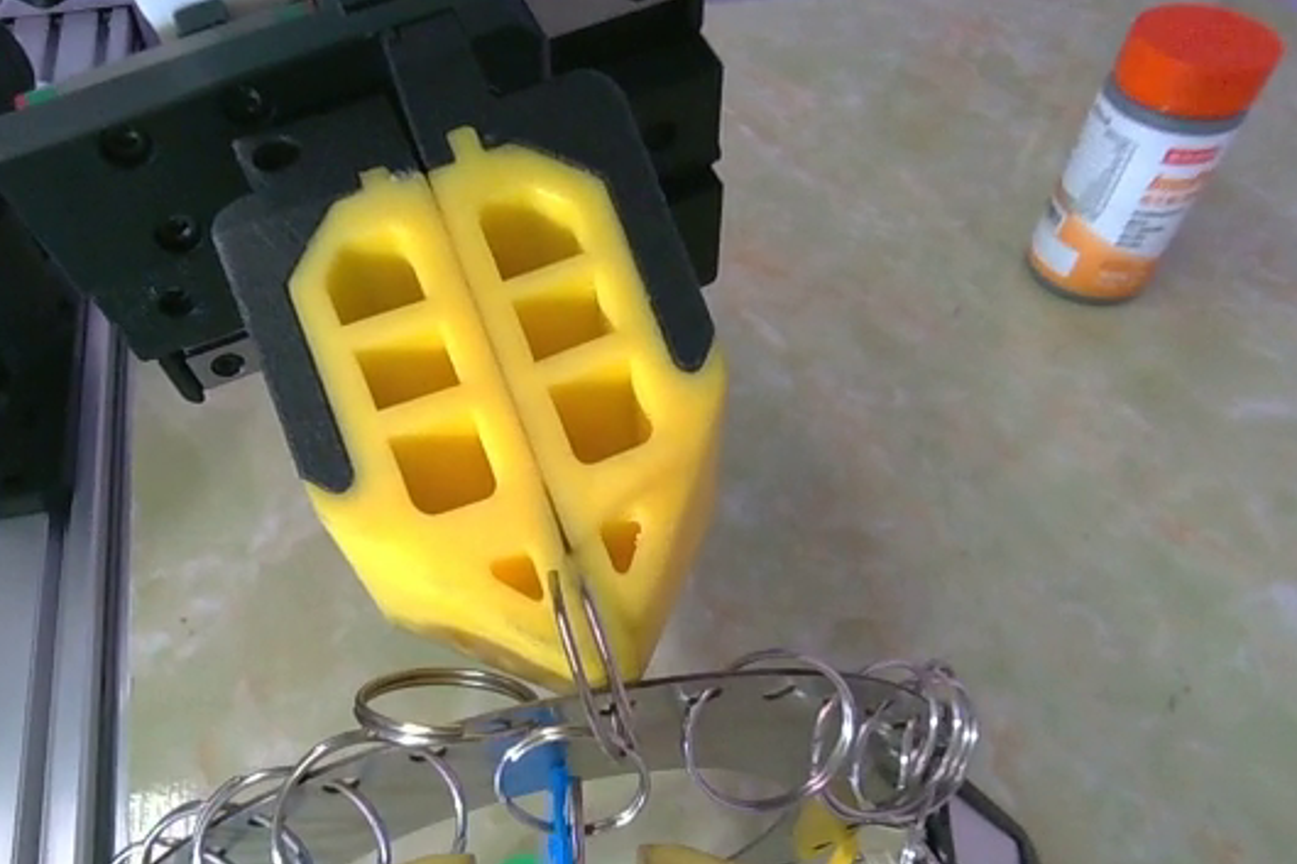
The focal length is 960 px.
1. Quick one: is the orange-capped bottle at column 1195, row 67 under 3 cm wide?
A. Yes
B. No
B
